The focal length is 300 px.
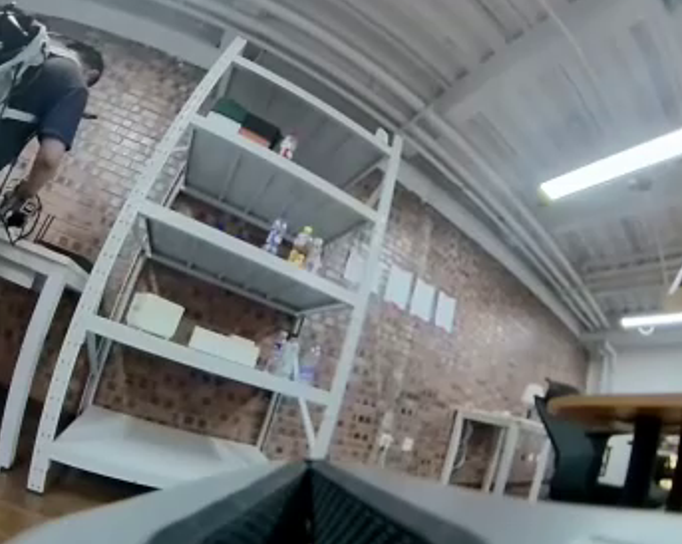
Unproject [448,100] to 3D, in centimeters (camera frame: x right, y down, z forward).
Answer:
(77.8, -122.0, 201.9)

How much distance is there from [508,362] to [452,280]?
112.4 cm

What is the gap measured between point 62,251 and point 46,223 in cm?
16.9

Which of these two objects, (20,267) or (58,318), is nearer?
(20,267)

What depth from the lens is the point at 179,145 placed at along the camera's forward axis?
1514mm

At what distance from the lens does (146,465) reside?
0.694 metres

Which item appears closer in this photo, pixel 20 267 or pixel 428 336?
pixel 20 267

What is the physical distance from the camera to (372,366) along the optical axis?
1.900m

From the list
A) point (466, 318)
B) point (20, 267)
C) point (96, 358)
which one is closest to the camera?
point (20, 267)

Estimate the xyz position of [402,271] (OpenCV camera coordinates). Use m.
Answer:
(0.447, -0.011, 2.197)

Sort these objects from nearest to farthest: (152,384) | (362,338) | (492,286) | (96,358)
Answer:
(96,358) < (152,384) < (362,338) < (492,286)

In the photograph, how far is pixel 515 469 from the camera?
7.424 ft

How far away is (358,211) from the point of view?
4.311 ft

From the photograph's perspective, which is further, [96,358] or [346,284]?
[346,284]

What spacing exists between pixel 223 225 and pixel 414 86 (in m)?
1.754

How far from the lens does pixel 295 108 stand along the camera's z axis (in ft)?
4.568

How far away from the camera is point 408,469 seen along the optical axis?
1895mm

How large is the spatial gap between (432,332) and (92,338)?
215.1 cm

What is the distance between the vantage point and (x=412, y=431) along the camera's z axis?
1.974 meters

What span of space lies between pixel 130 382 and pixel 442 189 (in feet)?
8.981

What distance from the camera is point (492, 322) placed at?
2714 mm

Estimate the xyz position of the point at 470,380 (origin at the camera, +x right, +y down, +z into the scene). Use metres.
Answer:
(1.125, 0.891, 2.411)

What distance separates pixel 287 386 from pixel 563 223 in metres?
3.272
